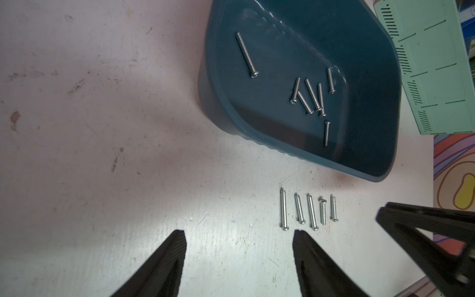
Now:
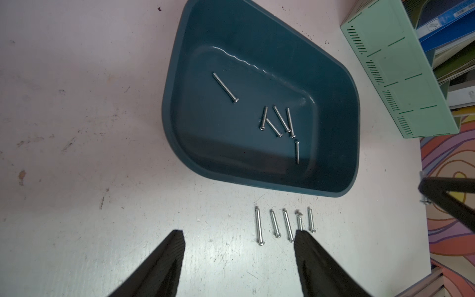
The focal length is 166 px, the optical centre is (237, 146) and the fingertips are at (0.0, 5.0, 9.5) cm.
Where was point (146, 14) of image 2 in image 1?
out of view
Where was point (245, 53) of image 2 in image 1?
[281, 10]
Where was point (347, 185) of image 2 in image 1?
[385, 170]
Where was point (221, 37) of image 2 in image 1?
out of view
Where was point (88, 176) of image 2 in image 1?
[98, 129]
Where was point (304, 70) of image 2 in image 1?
[344, 40]
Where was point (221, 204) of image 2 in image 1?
[246, 182]
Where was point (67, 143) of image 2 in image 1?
[73, 85]
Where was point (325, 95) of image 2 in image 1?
[359, 74]
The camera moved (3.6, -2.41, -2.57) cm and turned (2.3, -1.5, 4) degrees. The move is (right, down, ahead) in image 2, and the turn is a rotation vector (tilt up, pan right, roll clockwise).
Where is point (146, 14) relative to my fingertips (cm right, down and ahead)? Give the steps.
Same point in image 1: out of view, so can't triangulate
Depth by eye ≈ 17.9 cm
Right of the camera ≈ -9.9 cm
Down from the camera ≈ -13.3 cm
Offset = (right, down, depth) - fingertips = (-9.9, -13.3, 17.9) - (0.0, 5.0, 9.5) = (-9.9, -18.3, 8.4) cm
Would the fingertips close on that exact spot? no
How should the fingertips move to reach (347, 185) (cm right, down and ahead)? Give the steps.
Same point in image 1: (385, 170)
Lens distortion: small
Without the rotation = (385, 170) rotated by (-2.3, 1.5, -4) degrees = (395, 167)
Disparity in x = 395 - 347 = 48 px
Pixels from centre = 395 - 237 = 158 px
Depth = (focal length · move right - pixels from centre · move ahead) / disparity = (166 · 3.6 - 158 · (-2.57)) / 48 = (597.6 - (-406.06)) / 48 = 1003.66 / 48 = 20.9 cm
Right of the camera ≈ 13.9 cm
Down from the camera ≈ 4.6 cm
Offset = (right, down, depth) - fingertips = (13.9, 4.6, 20.9) - (0.0, 5.0, 9.5) = (13.9, -0.4, 11.4) cm
Would the fingertips close on that exact spot? no
